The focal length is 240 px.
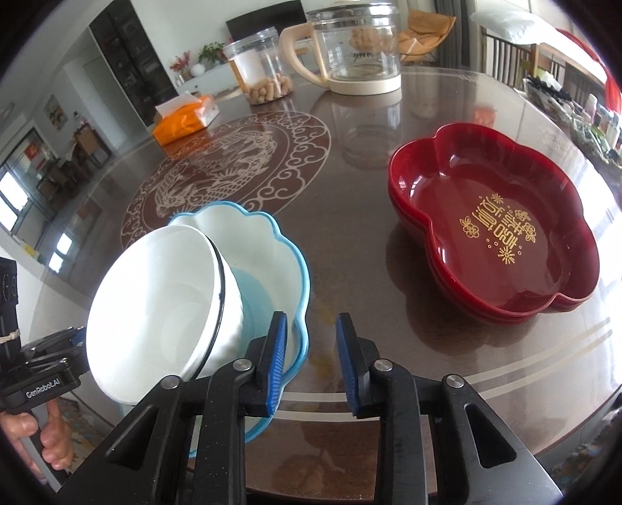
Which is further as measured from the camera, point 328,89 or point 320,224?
point 328,89

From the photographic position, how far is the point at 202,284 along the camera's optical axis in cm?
13.8

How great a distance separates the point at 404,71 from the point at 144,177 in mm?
626

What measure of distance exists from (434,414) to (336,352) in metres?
0.09

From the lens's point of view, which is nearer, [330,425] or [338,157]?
[330,425]

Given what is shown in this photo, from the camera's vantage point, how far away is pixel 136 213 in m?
0.32

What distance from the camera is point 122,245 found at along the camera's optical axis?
28.2cm

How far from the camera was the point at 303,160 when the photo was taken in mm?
265

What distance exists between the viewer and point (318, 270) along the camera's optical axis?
183 millimetres

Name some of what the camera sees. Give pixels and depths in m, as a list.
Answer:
- red flower-shaped dish (502, 225): 0.138 m

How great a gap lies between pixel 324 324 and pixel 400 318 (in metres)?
0.05

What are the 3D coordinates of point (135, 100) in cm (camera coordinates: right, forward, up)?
(-243.0, 215.4, 221.3)

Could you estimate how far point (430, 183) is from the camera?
171 mm

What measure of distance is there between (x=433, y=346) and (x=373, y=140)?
0.24 m

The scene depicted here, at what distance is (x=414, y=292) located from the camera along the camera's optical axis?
15.5 centimetres

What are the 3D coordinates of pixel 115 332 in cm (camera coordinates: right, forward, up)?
(-13.4, 12.1, -5.2)

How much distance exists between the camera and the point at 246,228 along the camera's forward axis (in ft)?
0.53

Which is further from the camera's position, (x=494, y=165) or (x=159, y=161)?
(x=159, y=161)
